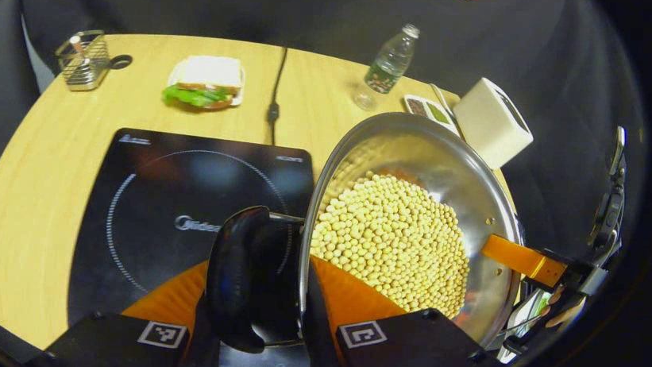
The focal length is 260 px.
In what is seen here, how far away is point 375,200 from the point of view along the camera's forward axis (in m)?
0.235

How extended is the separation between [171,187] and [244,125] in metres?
0.193

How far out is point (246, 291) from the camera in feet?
0.325

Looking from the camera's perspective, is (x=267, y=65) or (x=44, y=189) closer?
(x=44, y=189)

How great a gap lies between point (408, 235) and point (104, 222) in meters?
0.313

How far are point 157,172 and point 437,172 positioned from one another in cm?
31.9

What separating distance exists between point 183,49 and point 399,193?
1.858 ft

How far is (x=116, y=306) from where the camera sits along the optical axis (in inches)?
6.31

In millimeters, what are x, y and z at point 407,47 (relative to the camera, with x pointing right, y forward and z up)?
(174, 408, 281)

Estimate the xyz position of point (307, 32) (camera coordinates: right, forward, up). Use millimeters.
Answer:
(-24, 543, 434)

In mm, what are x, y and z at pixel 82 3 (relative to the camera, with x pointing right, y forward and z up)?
(-600, 254, 529)

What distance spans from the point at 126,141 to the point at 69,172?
0.391 ft

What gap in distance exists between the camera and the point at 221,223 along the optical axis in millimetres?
253

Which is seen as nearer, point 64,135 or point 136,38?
point 64,135

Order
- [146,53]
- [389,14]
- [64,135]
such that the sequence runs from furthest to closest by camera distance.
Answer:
[389,14] > [146,53] > [64,135]

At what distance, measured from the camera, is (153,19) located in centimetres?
40.4

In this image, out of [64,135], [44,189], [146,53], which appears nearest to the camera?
[44,189]

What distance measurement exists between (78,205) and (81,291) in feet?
0.468

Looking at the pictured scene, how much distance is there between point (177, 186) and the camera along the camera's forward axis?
25.1 centimetres

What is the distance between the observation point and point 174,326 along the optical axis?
0.203ft

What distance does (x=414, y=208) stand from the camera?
255 millimetres

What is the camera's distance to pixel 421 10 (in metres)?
0.488

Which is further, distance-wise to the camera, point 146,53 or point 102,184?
point 146,53
